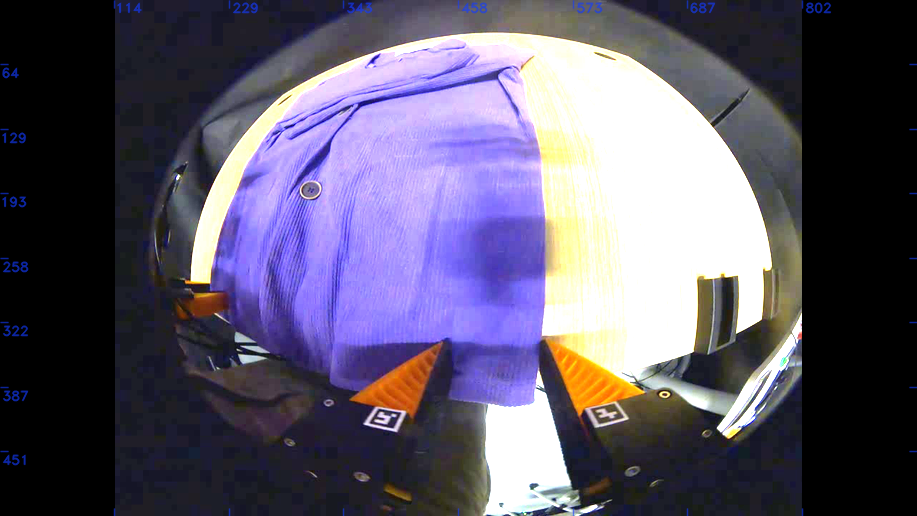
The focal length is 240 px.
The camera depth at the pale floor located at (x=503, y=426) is 766 millimeters.
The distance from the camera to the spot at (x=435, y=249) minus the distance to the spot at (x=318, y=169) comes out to -24 millimeters.
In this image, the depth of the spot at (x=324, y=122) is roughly 197 millimeters.
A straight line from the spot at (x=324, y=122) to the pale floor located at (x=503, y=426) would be 1243 millimeters long.
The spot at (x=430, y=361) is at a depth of 115 millimeters.
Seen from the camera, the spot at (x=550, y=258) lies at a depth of 139 millimeters.
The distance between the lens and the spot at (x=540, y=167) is 150 millimeters.
